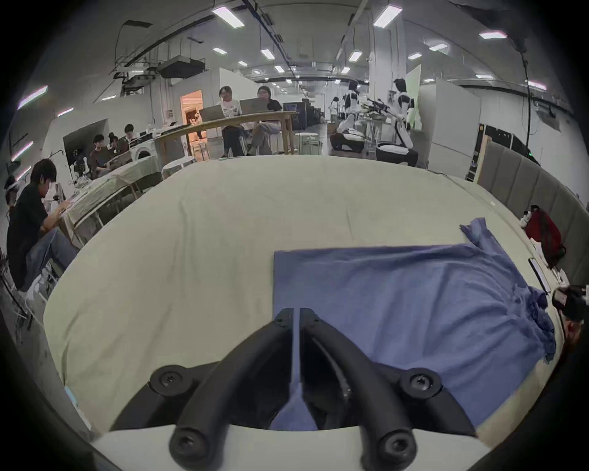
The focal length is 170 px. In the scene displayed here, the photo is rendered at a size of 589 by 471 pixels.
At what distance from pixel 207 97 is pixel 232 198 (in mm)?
7044

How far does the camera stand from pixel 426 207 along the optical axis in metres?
0.434

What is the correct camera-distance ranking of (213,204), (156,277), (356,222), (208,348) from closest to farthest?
(208,348)
(156,277)
(356,222)
(213,204)

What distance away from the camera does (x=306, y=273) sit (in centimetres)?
26.1

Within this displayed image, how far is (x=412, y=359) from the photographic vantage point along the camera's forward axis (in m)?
0.143

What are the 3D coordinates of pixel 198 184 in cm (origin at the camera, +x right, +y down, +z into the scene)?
(-37.9, -20.0, 59.6)

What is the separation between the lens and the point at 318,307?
0.214 meters

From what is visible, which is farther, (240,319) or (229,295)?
(229,295)

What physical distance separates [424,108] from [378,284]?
3736 millimetres

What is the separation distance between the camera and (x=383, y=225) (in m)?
0.356

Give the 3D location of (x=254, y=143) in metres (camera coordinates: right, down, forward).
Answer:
(-0.547, -1.243, 2.107)

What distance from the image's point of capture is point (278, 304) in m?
0.220

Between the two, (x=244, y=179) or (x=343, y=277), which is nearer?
(x=343, y=277)

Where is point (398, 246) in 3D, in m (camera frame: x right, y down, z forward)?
(0.200, 0.020, 0.299)

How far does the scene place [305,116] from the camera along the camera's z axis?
6.432 m

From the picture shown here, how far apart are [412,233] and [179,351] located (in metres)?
0.469

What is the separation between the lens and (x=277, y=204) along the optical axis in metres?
0.435

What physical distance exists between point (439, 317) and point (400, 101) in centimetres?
299.4

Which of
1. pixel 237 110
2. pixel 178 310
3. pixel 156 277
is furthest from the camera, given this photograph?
pixel 237 110

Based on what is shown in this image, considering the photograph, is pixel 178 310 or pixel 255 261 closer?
pixel 178 310

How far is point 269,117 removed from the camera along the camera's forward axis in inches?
54.02

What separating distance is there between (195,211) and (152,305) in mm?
290

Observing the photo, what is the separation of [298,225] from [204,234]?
20.4 cm
